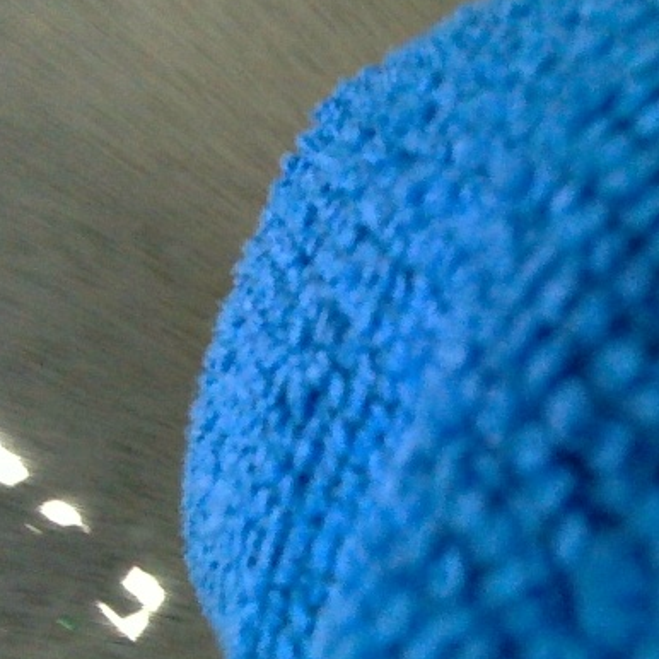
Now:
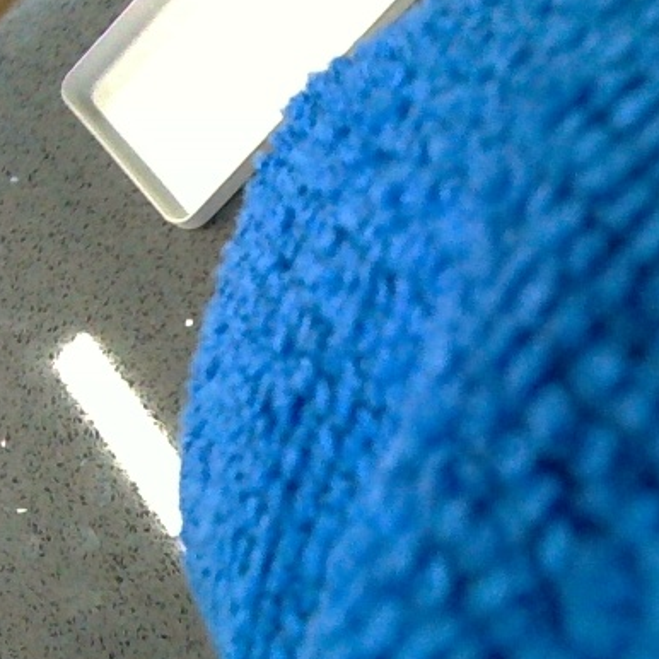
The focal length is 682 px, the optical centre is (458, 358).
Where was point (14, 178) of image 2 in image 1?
out of view
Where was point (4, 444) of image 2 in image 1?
out of view
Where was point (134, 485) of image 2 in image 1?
out of view
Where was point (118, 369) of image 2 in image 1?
out of view
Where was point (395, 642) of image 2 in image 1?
moved
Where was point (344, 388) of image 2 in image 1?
moved
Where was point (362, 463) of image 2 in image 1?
moved
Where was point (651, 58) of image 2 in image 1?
moved
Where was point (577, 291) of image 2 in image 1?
moved
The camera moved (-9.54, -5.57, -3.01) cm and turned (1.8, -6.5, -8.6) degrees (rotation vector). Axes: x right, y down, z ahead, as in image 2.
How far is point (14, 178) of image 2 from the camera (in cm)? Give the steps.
Match in image 1: out of view, so can't triangulate
Depth by eye ≈ 33.2 cm
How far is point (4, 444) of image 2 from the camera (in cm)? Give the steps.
Match in image 1: out of view, so can't triangulate
Depth by eye ≈ 30.1 cm
